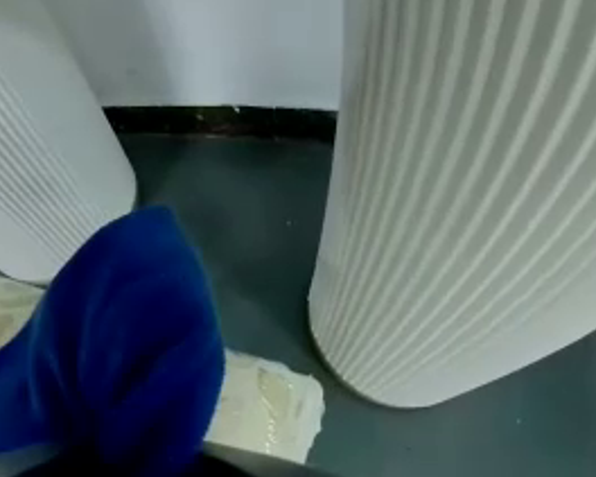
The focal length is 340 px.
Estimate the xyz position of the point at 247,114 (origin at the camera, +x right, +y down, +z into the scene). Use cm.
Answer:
(-10.0, -28.0, 76.6)

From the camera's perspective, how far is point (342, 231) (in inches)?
14.10

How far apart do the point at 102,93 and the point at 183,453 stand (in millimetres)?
887

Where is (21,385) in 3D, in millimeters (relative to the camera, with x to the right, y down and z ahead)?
(-91, 53, 84)

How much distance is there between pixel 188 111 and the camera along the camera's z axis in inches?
30.27

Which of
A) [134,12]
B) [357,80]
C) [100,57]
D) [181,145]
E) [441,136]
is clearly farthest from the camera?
[181,145]

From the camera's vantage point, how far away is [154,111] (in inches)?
30.44

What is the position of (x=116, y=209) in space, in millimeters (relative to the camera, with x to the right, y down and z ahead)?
(-345, -64, 603)

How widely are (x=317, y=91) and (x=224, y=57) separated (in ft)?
0.637

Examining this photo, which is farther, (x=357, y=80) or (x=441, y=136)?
(x=357, y=80)

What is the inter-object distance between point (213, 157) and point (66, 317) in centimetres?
73.9

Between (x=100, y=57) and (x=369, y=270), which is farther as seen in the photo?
(x=100, y=57)

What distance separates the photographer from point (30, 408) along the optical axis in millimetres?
81

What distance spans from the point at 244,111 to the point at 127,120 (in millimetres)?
319

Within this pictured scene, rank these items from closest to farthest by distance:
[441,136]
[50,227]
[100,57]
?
[441,136] → [50,227] → [100,57]

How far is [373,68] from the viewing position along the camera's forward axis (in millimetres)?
228

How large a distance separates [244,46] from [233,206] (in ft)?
1.039

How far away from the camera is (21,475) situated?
0.049m

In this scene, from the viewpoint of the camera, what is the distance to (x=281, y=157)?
784mm

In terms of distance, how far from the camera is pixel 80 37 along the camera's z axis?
0.592 meters

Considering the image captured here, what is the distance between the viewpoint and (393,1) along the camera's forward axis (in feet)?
0.585

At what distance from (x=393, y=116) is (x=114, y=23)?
2.131ft

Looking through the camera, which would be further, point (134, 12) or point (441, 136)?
point (134, 12)
